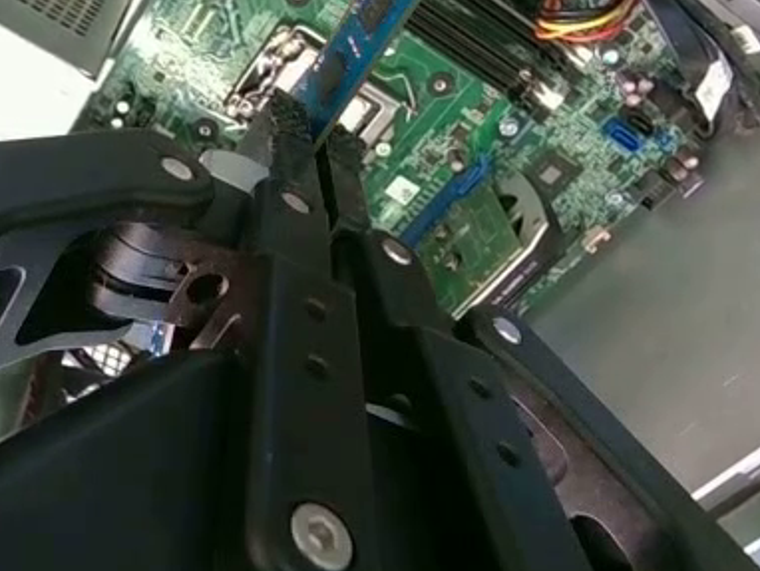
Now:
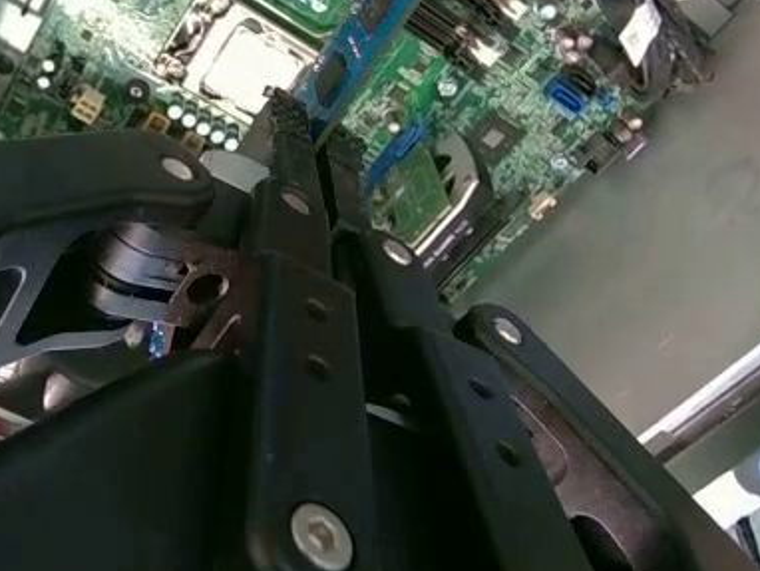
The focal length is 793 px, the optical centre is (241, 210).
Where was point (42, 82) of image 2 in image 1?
[116, 122]
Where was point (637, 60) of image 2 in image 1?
[711, 113]
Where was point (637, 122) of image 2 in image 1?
[693, 161]
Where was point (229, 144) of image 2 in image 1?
hidden
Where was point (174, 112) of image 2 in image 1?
hidden
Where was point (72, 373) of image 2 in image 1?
hidden
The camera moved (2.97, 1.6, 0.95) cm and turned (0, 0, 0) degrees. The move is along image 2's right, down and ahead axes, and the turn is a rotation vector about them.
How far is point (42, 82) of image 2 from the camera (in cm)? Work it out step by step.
Match in image 1: (116, 122)
Lens distortion: small
Without the rotation = (116, 122) rotated by (0, 0, 0) degrees = (116, 122)
Disparity in x = 116 - 42 = 74 px
Pixels from centre = 116 - 241 = -125 px
Depth = (focal length × move right - pixels from centre × move ahead) / disparity = (793 × 2.97 - (-125) × 0.95) / 74 = (2355.21 - (-118.75)) / 74 = 2473.96 / 74 = 33.4 cm
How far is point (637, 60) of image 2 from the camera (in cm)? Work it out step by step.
Match in image 1: (711, 113)
Lens distortion: small
Without the rotation = (711, 113) rotated by (0, 0, 0) degrees = (711, 113)
Disparity in x = 711 - 637 = 74 px
Pixels from centre = 711 - 241 = 470 px
Depth = (focal length × move right - pixels from centre × move ahead) / disparity = (793 × 2.97 - 470 × 0.95) / 74 = (2355.21 - 446.5) / 74 = 1908.71 / 74 = 25.8 cm
